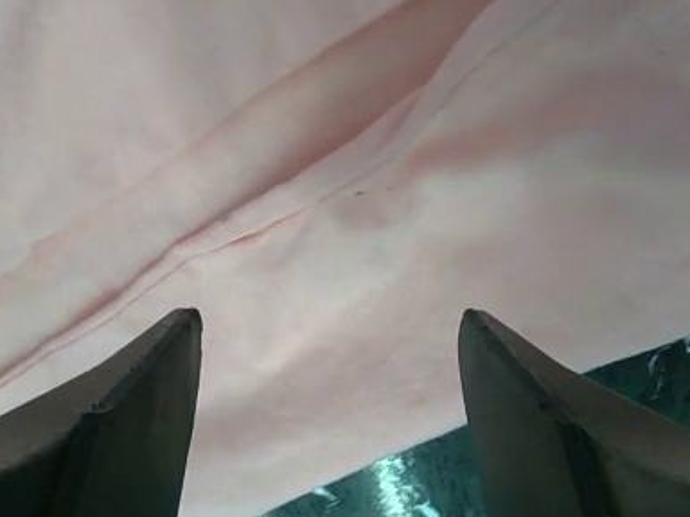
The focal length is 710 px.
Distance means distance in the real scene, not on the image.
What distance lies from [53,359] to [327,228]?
0.403 ft

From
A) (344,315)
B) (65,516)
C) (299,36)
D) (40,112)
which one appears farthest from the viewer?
(344,315)

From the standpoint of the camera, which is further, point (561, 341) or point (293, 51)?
point (561, 341)

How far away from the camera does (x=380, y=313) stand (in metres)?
0.21

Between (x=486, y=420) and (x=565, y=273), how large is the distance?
0.08 metres

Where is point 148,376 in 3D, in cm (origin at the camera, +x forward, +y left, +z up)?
(10.8, 3.0, -1.8)

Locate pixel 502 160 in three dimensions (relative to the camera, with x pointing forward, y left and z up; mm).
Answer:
(181, -40, 25)

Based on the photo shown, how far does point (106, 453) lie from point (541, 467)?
0.183ft

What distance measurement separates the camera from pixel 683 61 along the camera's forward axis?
161 millimetres

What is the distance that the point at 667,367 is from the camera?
20.5 centimetres

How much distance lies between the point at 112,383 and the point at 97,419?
0.01 meters

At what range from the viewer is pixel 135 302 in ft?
0.76

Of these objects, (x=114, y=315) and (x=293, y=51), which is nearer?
(x=293, y=51)

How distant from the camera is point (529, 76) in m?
0.17

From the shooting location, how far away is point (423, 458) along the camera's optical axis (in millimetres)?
245

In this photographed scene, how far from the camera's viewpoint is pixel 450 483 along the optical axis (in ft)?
0.81

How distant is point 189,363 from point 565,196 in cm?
10.4

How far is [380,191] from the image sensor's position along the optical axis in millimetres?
190

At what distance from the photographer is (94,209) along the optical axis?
216 mm

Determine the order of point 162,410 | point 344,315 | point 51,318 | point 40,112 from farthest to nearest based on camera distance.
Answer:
point 51,318, point 344,315, point 40,112, point 162,410

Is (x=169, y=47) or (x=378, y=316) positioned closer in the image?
(x=169, y=47)

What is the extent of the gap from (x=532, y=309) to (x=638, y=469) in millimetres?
133

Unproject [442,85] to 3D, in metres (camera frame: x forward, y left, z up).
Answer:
(0.169, -0.024, 0.042)
